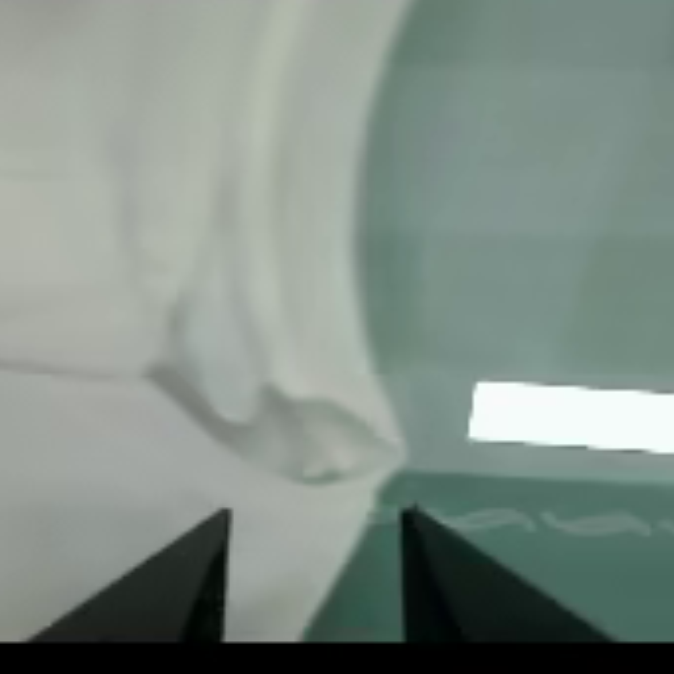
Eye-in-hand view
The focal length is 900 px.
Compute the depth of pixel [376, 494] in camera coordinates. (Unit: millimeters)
About 305 mm.

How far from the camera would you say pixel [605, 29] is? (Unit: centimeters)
20.8 cm or so.

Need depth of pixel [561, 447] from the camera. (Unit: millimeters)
I'd estimate 290 mm.

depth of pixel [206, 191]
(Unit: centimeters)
It's 23.8 cm away.

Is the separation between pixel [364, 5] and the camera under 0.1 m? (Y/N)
N

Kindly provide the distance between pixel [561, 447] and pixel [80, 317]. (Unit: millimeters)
About 155 mm.

